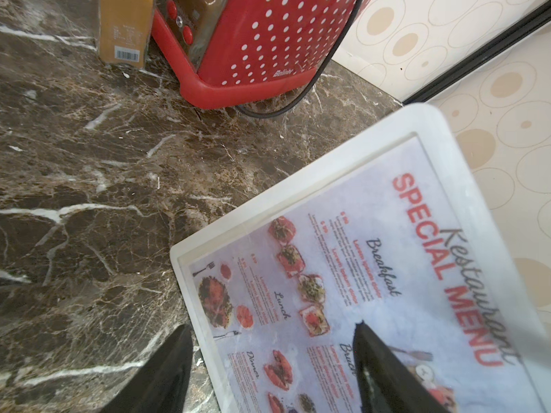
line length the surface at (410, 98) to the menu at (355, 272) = 83.2 centimeters.
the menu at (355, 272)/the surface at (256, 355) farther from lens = The surface at (256, 355).
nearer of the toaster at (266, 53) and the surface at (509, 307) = The surface at (509, 307).
